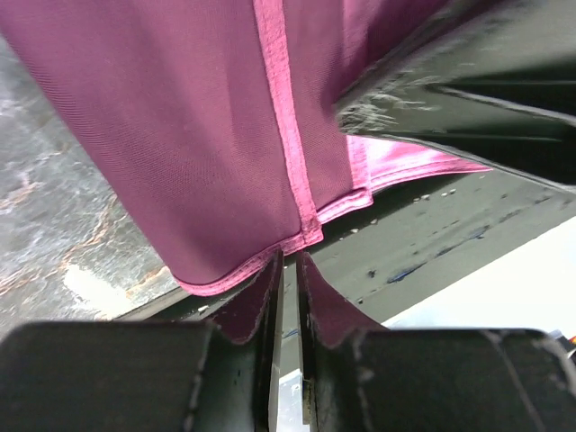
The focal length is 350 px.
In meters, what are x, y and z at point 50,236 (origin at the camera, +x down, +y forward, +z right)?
(0.007, 0.125, -0.087)

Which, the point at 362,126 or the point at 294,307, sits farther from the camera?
the point at 294,307

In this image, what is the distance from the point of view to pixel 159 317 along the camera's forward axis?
17.7 cm

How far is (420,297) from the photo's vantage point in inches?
10.59

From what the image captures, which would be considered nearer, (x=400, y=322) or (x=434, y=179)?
(x=434, y=179)

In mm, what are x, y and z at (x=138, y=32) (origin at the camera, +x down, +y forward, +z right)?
(-48, 91, -41)

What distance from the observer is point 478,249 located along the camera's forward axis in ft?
0.842

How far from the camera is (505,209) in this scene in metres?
0.236

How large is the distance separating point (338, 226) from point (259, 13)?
4.33 inches

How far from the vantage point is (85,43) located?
8.8cm

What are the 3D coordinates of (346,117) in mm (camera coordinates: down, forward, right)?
(-35, 124, 19)

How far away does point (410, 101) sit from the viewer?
0.110 metres

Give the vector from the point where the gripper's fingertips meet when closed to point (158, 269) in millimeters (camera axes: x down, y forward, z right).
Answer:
(4, 6, -58)

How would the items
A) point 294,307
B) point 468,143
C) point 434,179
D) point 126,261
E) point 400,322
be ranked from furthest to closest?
1. point 400,322
2. point 294,307
3. point 434,179
4. point 126,261
5. point 468,143

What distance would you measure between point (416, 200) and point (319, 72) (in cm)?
10.3

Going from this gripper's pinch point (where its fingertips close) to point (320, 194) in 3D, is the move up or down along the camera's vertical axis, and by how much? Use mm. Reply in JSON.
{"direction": "up", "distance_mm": 28}

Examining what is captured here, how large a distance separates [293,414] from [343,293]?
0.572 ft

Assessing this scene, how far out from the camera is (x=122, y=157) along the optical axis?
0.356 feet

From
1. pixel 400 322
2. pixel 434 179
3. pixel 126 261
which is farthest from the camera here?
pixel 400 322

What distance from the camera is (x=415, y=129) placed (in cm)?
12.0

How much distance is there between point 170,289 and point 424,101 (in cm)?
13.4

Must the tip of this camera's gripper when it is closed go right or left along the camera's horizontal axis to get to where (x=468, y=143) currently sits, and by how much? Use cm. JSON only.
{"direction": "right", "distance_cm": 5.9}

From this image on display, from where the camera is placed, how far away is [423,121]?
0.116 m

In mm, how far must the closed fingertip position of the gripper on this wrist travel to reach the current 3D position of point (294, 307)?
70

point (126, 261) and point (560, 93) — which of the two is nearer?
point (560, 93)

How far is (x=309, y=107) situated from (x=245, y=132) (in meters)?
0.025

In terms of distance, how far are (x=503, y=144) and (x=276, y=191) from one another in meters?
0.079
